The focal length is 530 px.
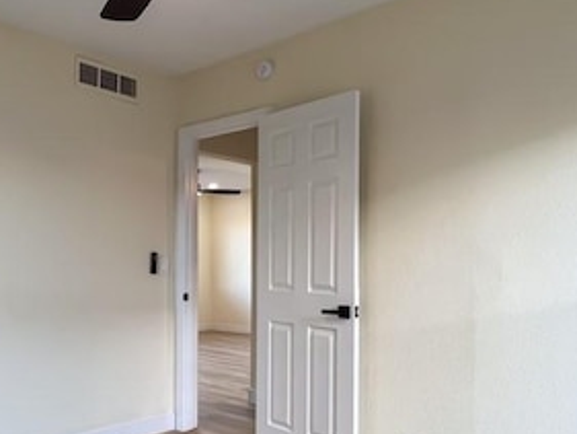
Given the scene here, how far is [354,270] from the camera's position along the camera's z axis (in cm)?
281

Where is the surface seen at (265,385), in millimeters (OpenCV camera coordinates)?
(-154, 1031, 3198)

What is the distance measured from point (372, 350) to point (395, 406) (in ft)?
0.96

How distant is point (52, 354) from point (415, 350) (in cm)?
205

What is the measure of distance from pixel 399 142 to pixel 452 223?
0.49 m

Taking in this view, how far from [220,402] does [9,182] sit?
8.75ft

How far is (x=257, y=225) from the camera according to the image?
11.0 ft

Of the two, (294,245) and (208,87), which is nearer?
(294,245)

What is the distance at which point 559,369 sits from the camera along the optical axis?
7.82ft

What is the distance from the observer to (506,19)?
2.63 metres

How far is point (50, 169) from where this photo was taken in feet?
9.93

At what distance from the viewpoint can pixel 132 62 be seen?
351 cm

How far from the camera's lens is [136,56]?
11.2 feet

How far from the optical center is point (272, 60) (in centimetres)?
337

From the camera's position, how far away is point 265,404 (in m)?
3.18

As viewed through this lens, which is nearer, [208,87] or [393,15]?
[393,15]

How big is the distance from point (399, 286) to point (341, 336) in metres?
0.39

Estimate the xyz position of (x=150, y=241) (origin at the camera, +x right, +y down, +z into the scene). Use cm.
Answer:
(-98, 18, 362)

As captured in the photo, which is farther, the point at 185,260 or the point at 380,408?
the point at 185,260

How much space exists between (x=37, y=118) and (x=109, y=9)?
49.0 inches

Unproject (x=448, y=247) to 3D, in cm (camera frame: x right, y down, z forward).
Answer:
(72, 16, 267)
